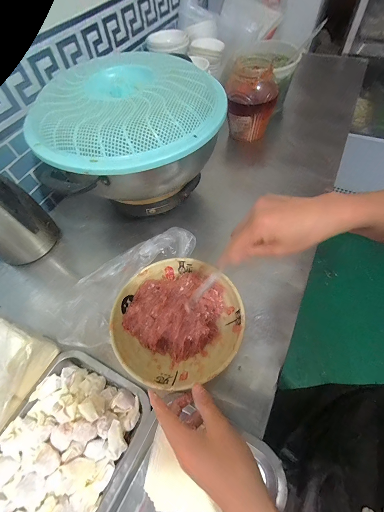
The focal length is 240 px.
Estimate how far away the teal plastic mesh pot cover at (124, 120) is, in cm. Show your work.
Edge pixels: (22, 125), (226, 105)
Real size ≈ 33.4 cm
Size in pixels = sqrt((226 - 22)^2 + (125 - 105)^2) = 205 px
Distance from the camera = focal length * real size / size in pixels = 240 * 33.4 / 205 = 39.1 cm
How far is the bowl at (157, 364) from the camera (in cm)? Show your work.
Edge pixels: (109, 321), (245, 321)
Real size ≈ 21.1 cm
Size in pixels = 245 - 109 = 136 px
Distance from the camera = focal length * real size / size in pixels = 240 * 21.1 / 136 = 37.2 cm
